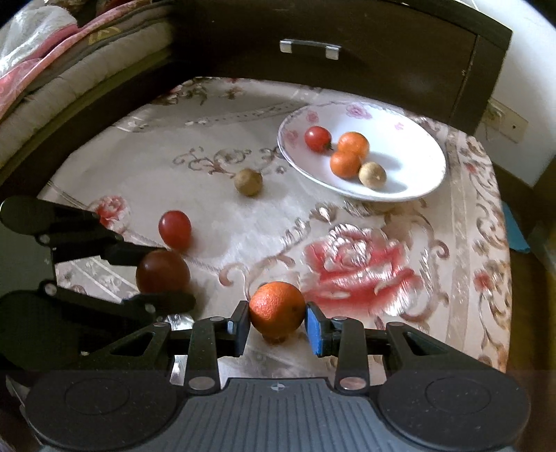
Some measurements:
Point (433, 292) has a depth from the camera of 183 mm.
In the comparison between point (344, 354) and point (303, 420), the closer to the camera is point (303, 420).
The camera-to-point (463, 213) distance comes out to 228 mm.
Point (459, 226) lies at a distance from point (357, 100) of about 240 mm.
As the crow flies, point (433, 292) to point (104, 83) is 548 mm.
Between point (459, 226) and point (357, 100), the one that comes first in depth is point (459, 226).
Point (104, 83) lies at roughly 301 mm from the camera.
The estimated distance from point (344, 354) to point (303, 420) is 32 mm.
